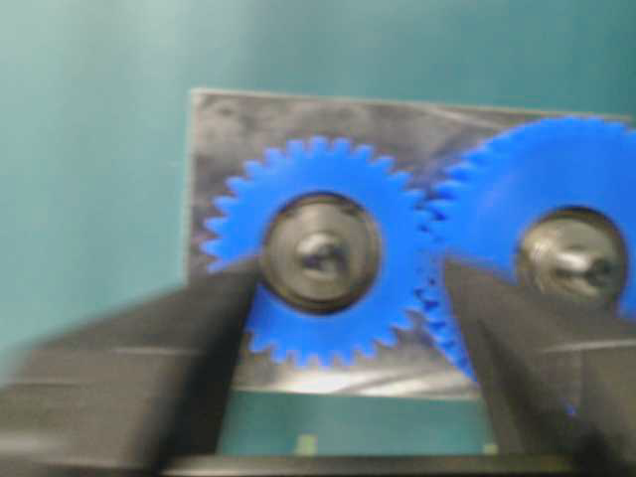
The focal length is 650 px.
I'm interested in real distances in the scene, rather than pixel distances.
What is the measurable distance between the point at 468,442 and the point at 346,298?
10.5 cm

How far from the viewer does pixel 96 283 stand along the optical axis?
0.238 m

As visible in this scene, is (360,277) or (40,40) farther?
(40,40)

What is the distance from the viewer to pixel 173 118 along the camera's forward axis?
235mm

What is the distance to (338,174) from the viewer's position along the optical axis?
6.89 inches

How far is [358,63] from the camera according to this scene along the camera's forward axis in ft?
0.777

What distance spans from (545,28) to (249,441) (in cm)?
18.9

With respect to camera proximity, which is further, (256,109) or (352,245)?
(256,109)

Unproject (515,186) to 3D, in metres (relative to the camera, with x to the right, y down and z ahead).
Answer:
(0.055, -0.017, 0.177)

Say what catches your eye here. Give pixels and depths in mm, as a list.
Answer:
- grey plate (229,120): 212 mm
- larger gear (557,168): 177 mm
- shaft (323,255): 165 mm
- smaller gear (327,333): 178 mm
- metal washer (283,283): 180 mm

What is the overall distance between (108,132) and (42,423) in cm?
17.9

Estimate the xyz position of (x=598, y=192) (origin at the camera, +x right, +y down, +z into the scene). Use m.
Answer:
(0.079, -0.015, 0.178)

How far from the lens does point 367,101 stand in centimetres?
21.4

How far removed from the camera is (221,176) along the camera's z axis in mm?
214

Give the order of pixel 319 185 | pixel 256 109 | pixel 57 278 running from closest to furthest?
1. pixel 319 185
2. pixel 256 109
3. pixel 57 278

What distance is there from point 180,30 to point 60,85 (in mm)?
48

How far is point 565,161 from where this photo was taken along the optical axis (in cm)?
17.7

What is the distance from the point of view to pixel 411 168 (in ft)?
0.709
